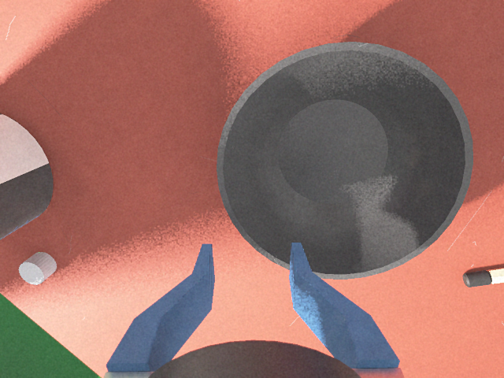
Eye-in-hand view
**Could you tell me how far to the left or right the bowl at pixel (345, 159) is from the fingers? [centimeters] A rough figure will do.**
5 right

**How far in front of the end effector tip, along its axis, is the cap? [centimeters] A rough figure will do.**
5

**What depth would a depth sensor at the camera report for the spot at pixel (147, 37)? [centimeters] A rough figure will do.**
18

